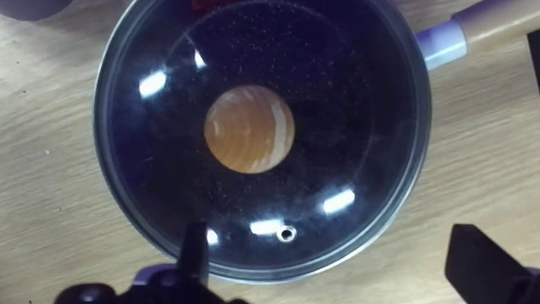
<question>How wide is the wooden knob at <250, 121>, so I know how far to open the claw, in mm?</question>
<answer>35mm</answer>
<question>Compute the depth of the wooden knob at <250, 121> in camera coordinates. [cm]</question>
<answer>17.7cm</answer>
